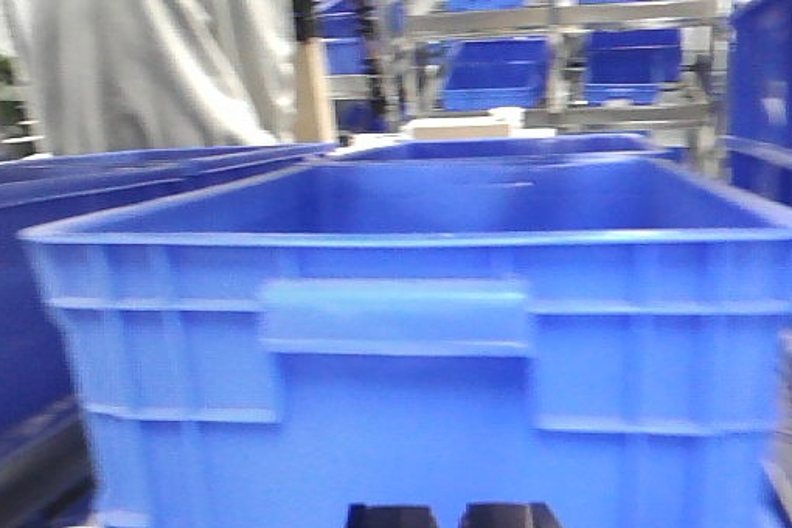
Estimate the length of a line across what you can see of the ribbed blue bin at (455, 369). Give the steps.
True size ≈ 29.1 cm
Edges: (68, 346), (775, 389)
Size in the image = √((775 - 68)² + (389 - 346)²) = 708 px
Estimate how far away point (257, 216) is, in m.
0.535
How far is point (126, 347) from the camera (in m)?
0.320
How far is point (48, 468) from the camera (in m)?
0.475
